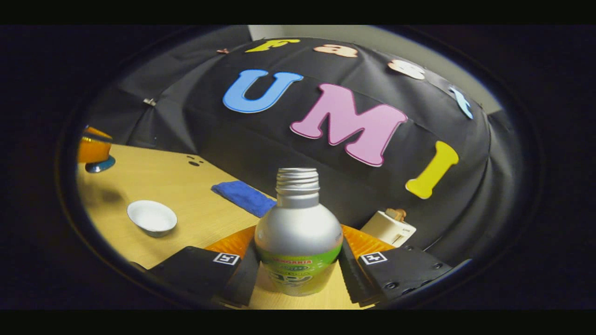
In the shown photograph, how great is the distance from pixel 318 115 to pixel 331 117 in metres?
0.05

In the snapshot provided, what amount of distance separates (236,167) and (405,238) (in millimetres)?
744

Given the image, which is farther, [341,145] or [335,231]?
[341,145]

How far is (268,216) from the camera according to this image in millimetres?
99

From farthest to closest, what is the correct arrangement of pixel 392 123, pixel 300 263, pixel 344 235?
pixel 392 123
pixel 344 235
pixel 300 263

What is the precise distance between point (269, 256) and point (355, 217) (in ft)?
1.83

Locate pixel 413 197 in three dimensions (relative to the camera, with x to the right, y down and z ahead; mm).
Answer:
(488, 125, 484)

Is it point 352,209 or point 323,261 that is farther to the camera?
point 352,209

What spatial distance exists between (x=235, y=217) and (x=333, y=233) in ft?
0.96

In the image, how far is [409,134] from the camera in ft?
1.48

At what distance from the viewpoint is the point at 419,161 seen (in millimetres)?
457

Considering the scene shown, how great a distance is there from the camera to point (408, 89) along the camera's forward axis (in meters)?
0.42

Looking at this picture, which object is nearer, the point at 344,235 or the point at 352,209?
the point at 344,235

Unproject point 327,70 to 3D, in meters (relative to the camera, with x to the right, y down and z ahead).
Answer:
(0.117, -0.479, 0.468)

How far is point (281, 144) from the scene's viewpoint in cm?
54.5

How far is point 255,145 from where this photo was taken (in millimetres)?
566

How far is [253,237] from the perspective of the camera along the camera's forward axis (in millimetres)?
109

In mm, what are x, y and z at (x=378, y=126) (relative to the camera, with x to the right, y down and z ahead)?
(296, -188, 467)

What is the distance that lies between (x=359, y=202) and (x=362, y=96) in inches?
18.59

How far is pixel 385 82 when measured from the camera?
0.44 meters

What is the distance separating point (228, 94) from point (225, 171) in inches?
15.51

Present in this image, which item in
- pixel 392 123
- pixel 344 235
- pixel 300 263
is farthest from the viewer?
pixel 392 123

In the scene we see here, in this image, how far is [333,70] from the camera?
1.526 feet
